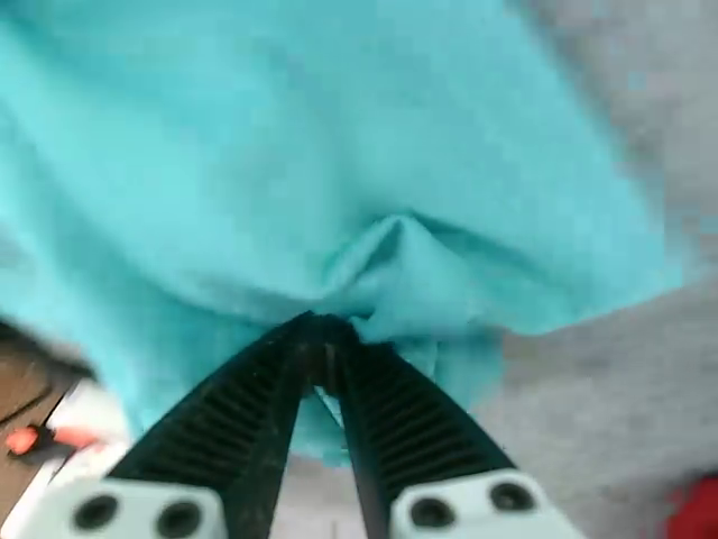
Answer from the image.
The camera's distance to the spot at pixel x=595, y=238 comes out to 0.093 m.
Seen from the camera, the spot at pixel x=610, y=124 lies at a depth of 0.079 m.
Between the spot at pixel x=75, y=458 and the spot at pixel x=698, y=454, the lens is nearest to the spot at pixel x=698, y=454.
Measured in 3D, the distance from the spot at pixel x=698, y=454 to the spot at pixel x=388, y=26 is 0.141 m.
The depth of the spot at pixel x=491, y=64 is 0.078 m.
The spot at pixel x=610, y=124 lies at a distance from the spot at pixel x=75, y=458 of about 0.273 m.
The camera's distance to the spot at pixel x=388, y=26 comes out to 0.077 m.
